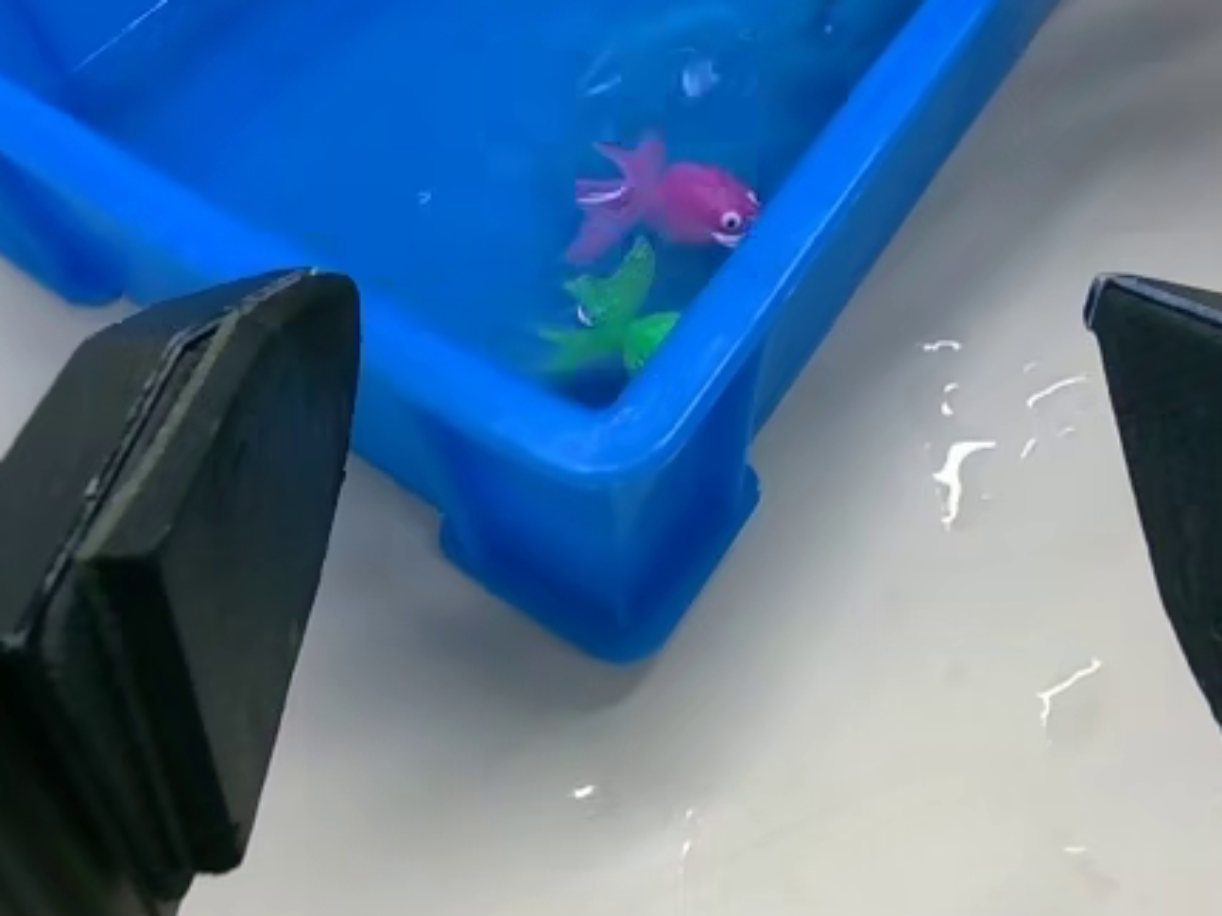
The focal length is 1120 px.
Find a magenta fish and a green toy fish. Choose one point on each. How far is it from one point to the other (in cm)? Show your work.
Magenta fish: pixel (696, 205), depth ≈ 23.8 cm
Green toy fish: pixel (613, 299), depth ≈ 22.9 cm
Offset in the image plane ≈ 2.7 cm
Depth offset = 23.8 - 22.9 = 0.9 cm
Total distance = √(offset in the image plane² + depth offset²) = √(2.7² + 0.9²) = 2.8 cm
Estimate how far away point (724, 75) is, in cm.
26.1
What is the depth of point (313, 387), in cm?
8.4
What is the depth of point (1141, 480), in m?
0.091
